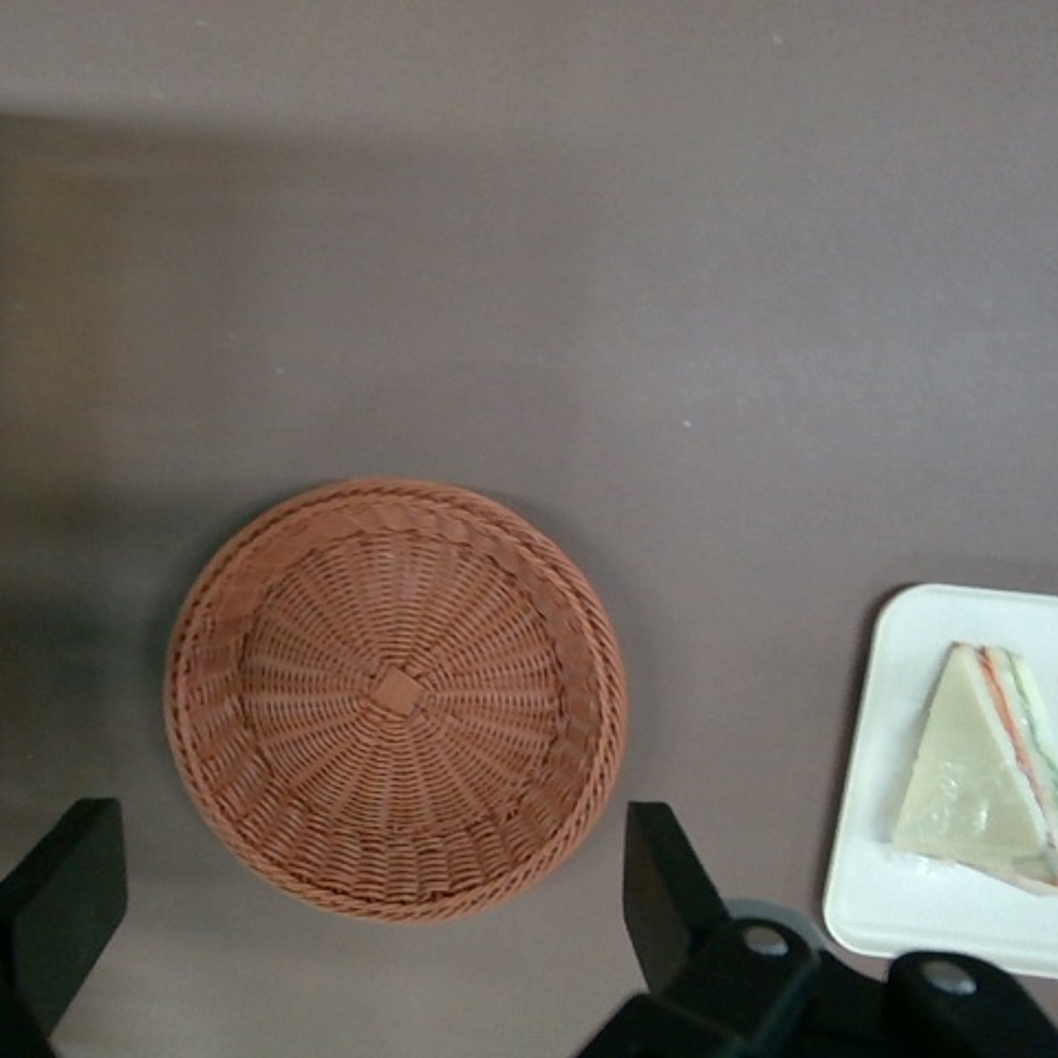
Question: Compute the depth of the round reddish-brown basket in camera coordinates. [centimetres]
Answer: about 57.4 cm

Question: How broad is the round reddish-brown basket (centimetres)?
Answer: about 29.0 cm

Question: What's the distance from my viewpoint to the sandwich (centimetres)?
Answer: about 56.5 cm

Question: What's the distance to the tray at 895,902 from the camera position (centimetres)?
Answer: about 58.7 cm

